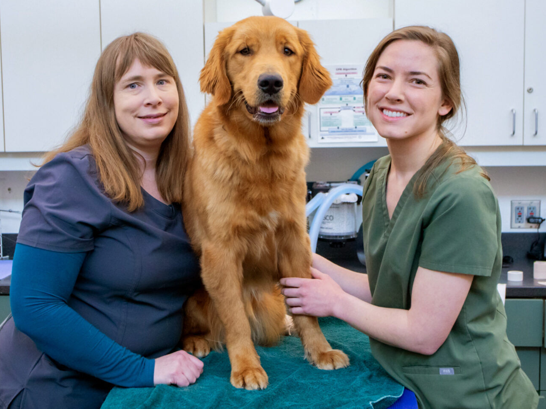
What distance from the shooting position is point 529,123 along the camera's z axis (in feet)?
8.12

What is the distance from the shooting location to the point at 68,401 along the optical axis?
1165 mm

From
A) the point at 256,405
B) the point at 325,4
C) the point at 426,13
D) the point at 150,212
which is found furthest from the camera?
the point at 325,4

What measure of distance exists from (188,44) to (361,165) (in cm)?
124

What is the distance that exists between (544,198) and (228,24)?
212 centimetres

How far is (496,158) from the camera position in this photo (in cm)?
256

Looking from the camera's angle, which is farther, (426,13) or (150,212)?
(426,13)

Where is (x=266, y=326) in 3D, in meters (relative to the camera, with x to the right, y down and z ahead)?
(-0.02, 0.36, 1.43)

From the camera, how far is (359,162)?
119 inches

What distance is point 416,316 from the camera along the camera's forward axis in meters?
1.01

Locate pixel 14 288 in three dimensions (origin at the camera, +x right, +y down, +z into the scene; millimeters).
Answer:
(-563, 183, 1072)

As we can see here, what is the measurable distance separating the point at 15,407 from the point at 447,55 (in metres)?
1.28

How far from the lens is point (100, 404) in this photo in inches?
48.3

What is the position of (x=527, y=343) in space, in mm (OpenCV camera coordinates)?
(1168, 640, 2219)

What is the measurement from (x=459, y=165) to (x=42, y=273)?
93cm

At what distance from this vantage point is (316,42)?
2530 millimetres

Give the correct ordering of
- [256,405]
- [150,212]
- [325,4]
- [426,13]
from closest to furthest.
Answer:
[256,405] → [150,212] → [426,13] → [325,4]

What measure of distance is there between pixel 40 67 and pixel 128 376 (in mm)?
2042

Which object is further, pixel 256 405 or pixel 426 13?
pixel 426 13

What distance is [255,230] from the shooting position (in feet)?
4.35

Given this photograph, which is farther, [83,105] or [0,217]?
[0,217]

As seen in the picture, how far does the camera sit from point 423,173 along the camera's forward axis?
1069 mm

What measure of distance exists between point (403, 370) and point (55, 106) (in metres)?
2.27
